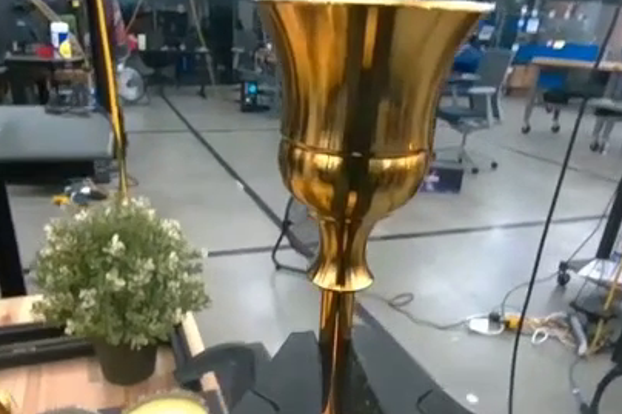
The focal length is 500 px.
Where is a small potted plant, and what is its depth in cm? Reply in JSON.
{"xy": [119, 265], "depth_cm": 50.7}
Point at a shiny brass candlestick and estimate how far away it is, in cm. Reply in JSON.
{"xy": [365, 50], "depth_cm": 7.8}
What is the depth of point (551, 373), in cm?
202.9
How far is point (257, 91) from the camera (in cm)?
672.1
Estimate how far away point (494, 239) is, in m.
3.29
